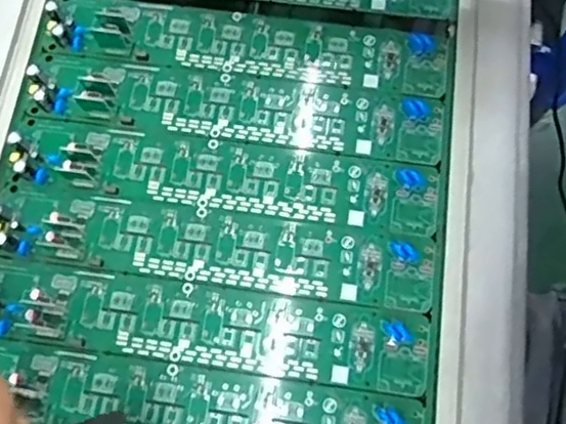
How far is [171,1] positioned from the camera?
42.7cm

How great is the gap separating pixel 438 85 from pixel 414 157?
55 mm

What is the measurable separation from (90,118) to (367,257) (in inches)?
8.04

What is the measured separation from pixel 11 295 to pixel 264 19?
0.247 m

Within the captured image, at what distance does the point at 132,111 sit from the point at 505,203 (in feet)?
0.809

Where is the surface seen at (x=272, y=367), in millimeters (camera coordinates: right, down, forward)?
(-6, 92, 358)

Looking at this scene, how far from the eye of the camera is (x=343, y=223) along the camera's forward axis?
379 mm

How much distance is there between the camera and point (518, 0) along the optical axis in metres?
0.409

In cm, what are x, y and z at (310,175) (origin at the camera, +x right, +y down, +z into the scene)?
(1.8, -2.4, 38.9)

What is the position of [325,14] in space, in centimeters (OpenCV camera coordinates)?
(3.0, -13.9, 42.0)

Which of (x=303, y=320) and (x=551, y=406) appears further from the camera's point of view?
(x=551, y=406)

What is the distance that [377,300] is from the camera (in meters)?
0.368

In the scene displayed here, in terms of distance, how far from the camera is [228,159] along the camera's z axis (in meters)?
0.393

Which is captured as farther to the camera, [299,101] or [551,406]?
[551,406]

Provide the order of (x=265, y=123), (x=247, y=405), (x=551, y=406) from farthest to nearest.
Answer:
(x=551, y=406), (x=265, y=123), (x=247, y=405)

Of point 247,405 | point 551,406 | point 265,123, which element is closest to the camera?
point 247,405

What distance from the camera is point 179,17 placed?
422 millimetres

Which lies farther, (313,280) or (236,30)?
(236,30)

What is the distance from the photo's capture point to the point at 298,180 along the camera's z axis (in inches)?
15.25

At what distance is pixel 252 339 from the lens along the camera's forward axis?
0.363 meters

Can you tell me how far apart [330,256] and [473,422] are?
0.123 meters

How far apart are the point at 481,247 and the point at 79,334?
0.248 metres

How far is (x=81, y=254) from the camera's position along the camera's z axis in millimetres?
378
